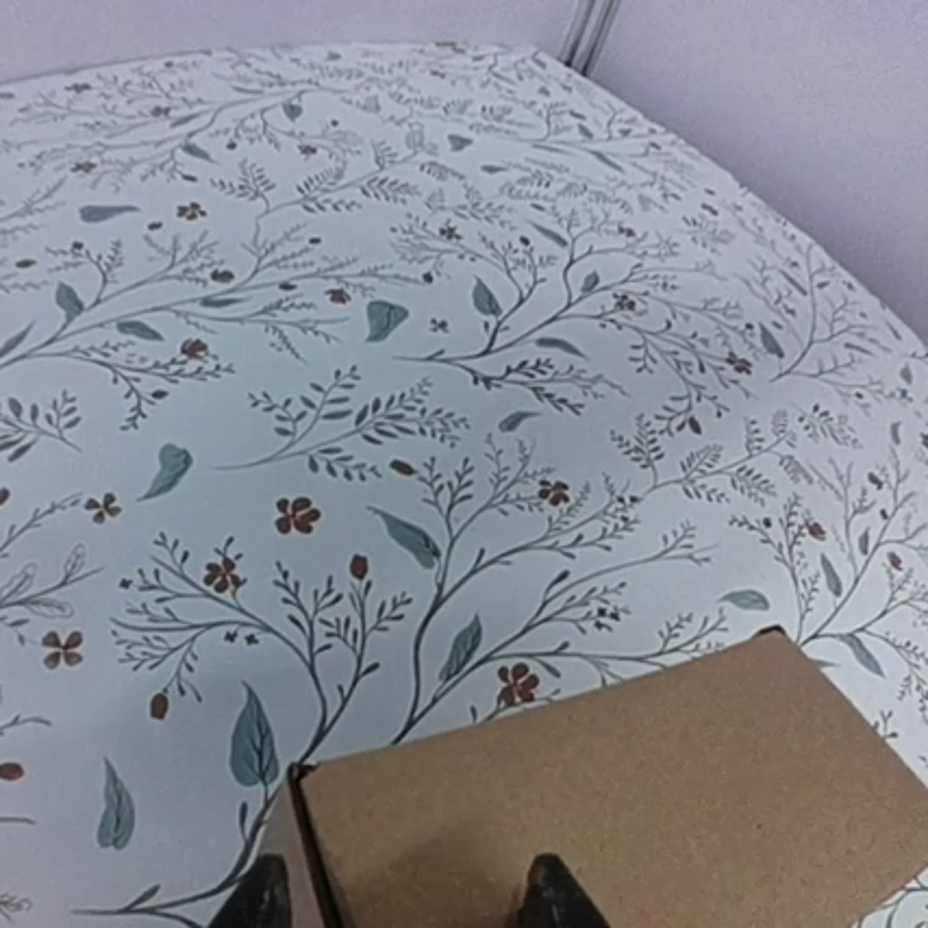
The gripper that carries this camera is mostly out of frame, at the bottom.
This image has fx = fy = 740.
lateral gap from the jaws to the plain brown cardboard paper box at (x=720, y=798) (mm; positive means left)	-53
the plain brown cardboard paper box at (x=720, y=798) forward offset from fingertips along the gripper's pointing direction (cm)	1.9
